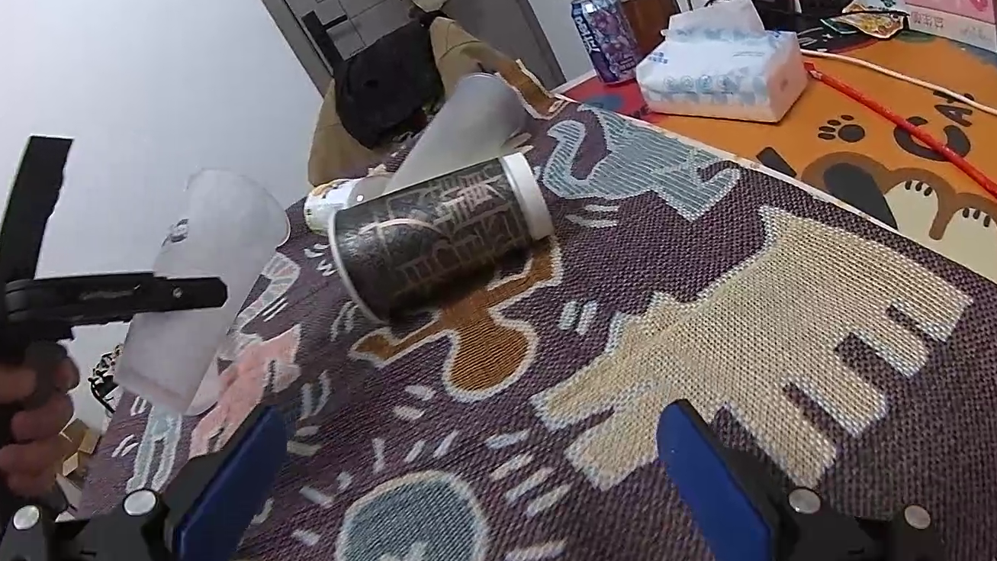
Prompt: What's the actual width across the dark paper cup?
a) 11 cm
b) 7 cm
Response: b

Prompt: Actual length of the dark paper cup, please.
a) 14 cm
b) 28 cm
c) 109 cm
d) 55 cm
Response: a

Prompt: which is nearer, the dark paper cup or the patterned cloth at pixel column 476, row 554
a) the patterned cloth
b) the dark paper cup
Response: a

